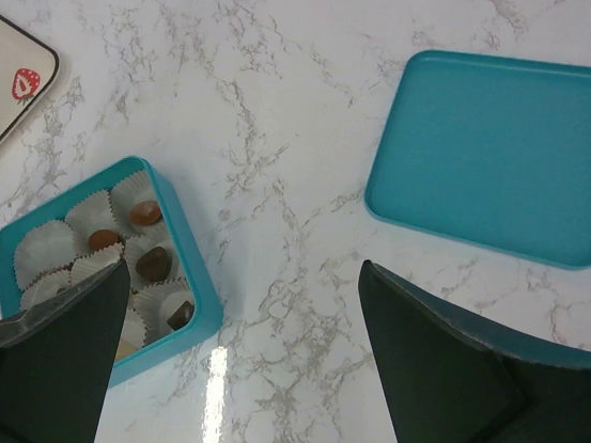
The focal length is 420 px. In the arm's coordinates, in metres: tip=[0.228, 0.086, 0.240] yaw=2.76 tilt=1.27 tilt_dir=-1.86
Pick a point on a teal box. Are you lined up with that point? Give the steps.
Teal box: at (204, 323)
Where the gripper would land if lowered vertically: (322, 339)
Error right in the image ≈ -0.091 m
Error up in the image ≈ 0.012 m
Image right, in the arm's axes = (cos(yaw), sin(yaw)) = (cos(2.76), sin(2.76)) = (-0.928, 0.372)
Image up, in the arm's axes = (-sin(yaw), cos(yaw)) = (-0.372, -0.928)
Move = error right · image right + error up · image up = -0.091 · (-0.928, 0.372) + 0.012 · (-0.372, -0.928) = (0.080, -0.045) m
New position = tip + move = (0.228, 0.086) + (0.080, -0.045) = (0.308, 0.041) m
Length of the move = √(0.080² + (-0.045)²) = 0.092 m
Lined up (within 0.02 m)? 0.092 ≥ 0.02, so no
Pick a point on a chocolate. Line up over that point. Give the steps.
Chocolate: at (153, 267)
Where the gripper would land if lowered vertically: (322, 339)
Error right in the image ≈ -0.153 m
Error up in the image ≈ 0.071 m
Image right, in the arm's axes = (cos(yaw), sin(yaw)) = (cos(2.76), sin(2.76)) = (-0.928, 0.372)
Image up, in the arm's axes = (-sin(yaw), cos(yaw)) = (-0.372, -0.928)
Move = error right · image right + error up · image up = -0.153 · (-0.928, 0.372) + 0.071 · (-0.372, -0.928) = (0.116, -0.123) m
New position = tip + move = (0.228, 0.086) + (0.116, -0.123) = (0.344, -0.037) m
Length of the move = √(0.116² + (-0.123)²) = 0.169 m
Lined up already (within 0.02 m)? 0.169 ≥ 0.02, so no
